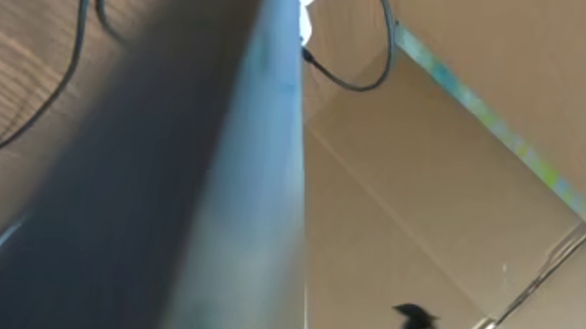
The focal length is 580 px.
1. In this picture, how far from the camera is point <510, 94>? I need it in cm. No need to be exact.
It's about 78cm away.
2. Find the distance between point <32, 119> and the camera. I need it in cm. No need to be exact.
46cm from the camera.
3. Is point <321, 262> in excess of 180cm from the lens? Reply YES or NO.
NO
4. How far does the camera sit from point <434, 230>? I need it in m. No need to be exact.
Looks like 0.92m.
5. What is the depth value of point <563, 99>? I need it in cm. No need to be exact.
I'd estimate 67cm.
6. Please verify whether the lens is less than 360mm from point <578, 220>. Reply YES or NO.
NO
